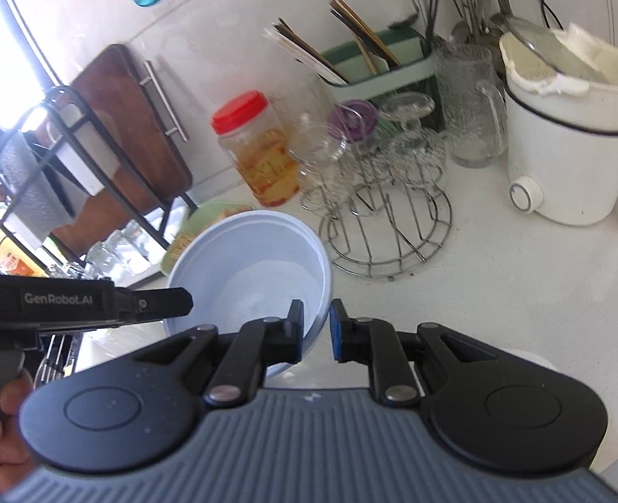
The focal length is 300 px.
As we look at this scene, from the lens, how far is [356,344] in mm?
96

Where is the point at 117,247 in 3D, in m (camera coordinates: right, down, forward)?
(-0.360, -0.002, 0.481)

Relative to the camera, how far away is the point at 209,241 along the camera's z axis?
0.19 meters

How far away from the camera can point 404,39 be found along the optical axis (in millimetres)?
342

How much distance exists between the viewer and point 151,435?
0.04 metres

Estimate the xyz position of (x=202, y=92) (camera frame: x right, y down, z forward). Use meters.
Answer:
(-0.177, -0.256, 0.418)

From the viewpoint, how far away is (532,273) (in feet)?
0.79

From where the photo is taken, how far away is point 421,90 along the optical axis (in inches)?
13.69

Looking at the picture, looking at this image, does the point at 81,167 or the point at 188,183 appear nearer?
the point at 81,167

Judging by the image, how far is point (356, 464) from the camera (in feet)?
0.13

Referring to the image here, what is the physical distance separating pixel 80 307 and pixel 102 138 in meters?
0.38

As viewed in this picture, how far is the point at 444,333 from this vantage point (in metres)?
0.08

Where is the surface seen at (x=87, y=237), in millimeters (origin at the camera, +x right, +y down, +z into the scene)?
(-461, -20, 498)

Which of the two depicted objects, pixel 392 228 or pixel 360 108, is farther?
pixel 392 228

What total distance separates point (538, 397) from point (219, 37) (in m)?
0.51

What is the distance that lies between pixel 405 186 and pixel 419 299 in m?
0.16

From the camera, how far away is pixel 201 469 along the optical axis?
3.6 cm

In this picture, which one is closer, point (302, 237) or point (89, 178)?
point (302, 237)

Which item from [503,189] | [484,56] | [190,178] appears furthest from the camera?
[190,178]

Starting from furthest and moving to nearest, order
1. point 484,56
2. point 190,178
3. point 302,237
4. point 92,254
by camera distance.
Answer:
1. point 92,254
2. point 190,178
3. point 484,56
4. point 302,237

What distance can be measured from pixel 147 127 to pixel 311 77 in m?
0.27

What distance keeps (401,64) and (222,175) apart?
37.4cm

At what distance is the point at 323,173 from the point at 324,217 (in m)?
0.09
